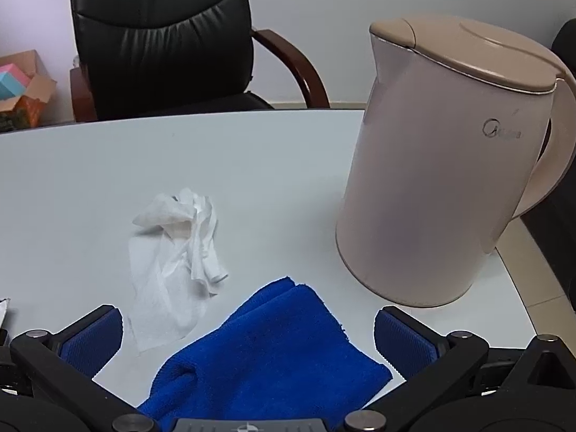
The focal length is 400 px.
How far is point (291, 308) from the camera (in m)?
0.310
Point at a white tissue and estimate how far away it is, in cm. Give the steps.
Location: (177, 272)
Endpoints: (132, 275), (218, 259)
Size in pixels = √((218 − 132)² + (275 − 259)²) = 87 px
Physical size ≈ 8.4 cm
Depth = focal length × physical size ÷ size in pixels = 400 × 8.4 ÷ 87 = 38.6 cm
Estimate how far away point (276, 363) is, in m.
0.288
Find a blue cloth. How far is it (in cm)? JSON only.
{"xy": [280, 358], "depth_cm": 29.1}
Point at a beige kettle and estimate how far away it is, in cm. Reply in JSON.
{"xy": [464, 100], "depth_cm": 20.9}
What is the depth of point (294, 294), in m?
0.317
